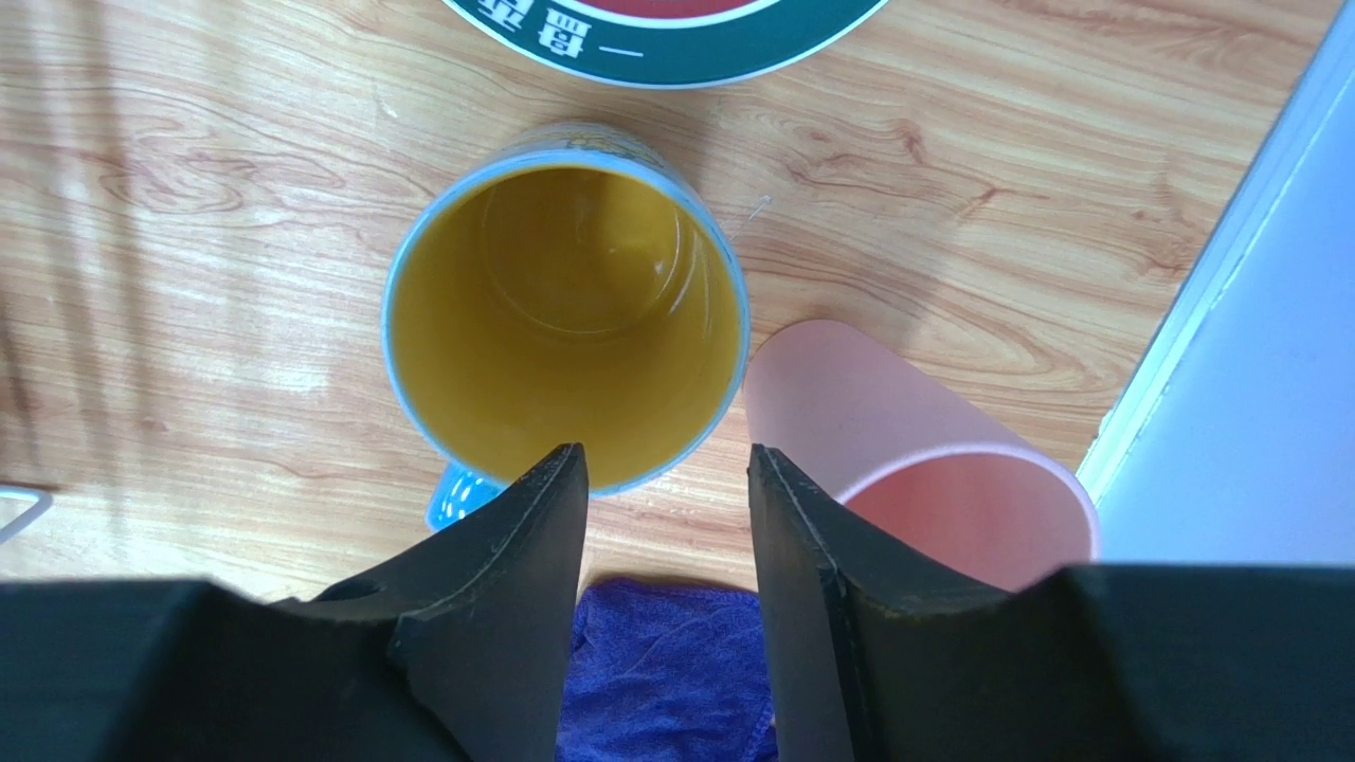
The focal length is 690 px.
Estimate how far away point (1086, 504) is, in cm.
17.3
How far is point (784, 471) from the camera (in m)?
0.12
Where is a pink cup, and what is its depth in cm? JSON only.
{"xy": [995, 525], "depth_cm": 21.9}
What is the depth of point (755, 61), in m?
0.21
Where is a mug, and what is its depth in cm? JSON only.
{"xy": [566, 326], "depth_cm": 26.7}
